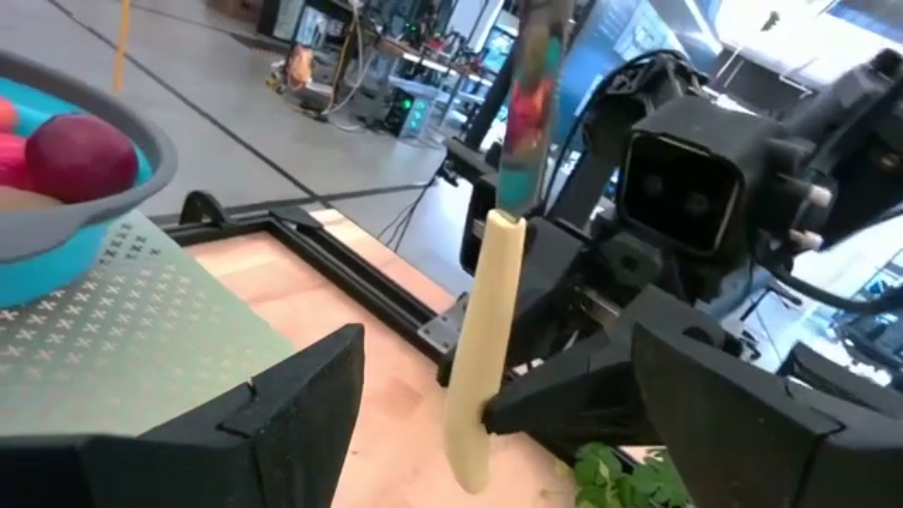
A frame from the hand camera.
Query: Sideways distance, fingertips to the dark red ball @ 78,151? A rough figure will do. Say it as you would aloud.
Result: two hundred five millimetres to the left
Query: Would moving the gripper 63 millimetres in its pointing direction leave it still before the dark red ball @ 78,151?
Result: yep
